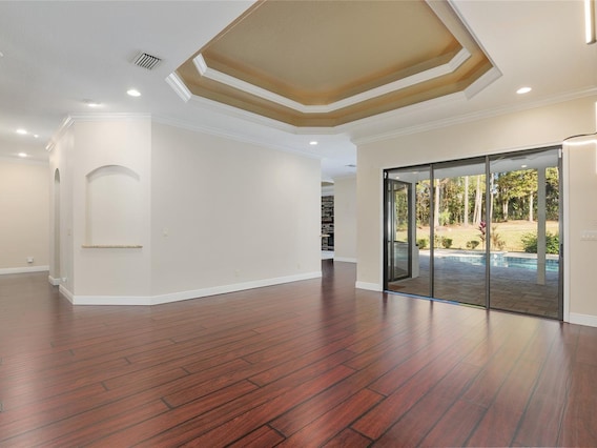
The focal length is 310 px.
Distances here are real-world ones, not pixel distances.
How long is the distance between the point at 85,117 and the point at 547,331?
7.20 metres

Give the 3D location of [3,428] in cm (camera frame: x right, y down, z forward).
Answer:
(-189, 131, 197)

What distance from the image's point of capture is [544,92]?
415cm

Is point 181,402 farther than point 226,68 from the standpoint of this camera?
No

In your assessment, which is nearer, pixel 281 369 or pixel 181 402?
pixel 181 402

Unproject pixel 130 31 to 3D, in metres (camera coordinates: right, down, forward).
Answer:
(-1.57, -1.80, 2.89)

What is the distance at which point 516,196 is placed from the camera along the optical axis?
190 inches

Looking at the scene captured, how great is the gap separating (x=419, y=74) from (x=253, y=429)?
4608 mm

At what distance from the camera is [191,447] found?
1.82 m

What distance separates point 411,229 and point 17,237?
10.0 meters

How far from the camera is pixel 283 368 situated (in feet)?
9.25

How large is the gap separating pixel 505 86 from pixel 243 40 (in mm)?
3336

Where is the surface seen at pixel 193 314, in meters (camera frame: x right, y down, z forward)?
(-1.51, 1.31, 4.49)

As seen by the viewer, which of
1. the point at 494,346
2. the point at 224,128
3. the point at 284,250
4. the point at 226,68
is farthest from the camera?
the point at 284,250

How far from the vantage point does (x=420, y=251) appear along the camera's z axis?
22.1ft

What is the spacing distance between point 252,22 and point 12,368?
163 inches

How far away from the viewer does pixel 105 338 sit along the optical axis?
139 inches

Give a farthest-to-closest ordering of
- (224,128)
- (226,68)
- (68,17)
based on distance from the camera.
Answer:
(224,128)
(226,68)
(68,17)

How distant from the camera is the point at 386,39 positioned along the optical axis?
146 inches

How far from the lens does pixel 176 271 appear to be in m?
5.30

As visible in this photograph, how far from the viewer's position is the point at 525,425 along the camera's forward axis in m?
2.07

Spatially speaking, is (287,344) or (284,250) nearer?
(287,344)

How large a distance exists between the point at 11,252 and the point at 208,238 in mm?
6466
